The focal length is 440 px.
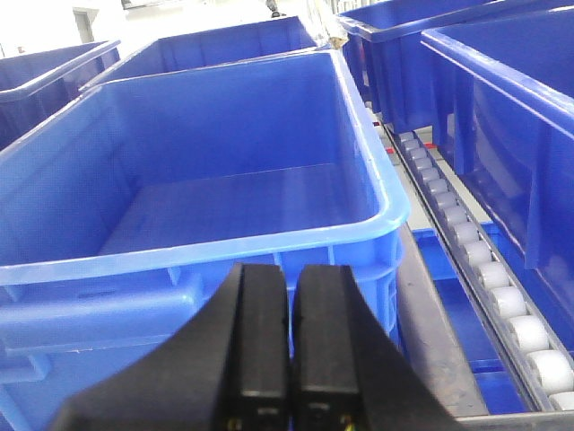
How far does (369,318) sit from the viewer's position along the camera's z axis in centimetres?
9.9

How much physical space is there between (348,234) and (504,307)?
0.23 metres

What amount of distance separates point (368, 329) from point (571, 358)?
0.31 metres

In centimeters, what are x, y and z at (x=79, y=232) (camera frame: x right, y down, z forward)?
(-21.4, 4.1, 48.2)

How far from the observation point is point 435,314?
35.3 cm

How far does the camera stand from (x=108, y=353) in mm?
239

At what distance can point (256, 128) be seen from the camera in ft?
1.99

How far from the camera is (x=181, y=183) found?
64.1 centimetres

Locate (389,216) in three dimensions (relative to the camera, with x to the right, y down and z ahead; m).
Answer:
(0.056, 0.011, 0.223)

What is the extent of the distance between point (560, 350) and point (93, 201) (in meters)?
0.47

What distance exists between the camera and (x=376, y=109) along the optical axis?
0.79 metres

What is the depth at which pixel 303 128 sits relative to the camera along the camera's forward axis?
60.6 cm

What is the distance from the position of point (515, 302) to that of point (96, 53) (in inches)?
33.11

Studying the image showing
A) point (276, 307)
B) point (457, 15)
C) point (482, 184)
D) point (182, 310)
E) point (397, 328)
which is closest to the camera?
point (276, 307)

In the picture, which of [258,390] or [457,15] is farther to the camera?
[457,15]

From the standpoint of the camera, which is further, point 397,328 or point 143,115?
point 143,115

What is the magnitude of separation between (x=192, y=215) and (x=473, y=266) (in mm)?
324

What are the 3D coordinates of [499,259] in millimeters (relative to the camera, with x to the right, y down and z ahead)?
(205, 60, 412)

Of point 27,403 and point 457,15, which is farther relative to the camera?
point 457,15

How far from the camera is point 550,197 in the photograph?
344 mm

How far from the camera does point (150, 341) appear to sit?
0.751 ft

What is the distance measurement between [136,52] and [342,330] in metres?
0.83

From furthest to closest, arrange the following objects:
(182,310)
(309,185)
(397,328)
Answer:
(309,185), (397,328), (182,310)
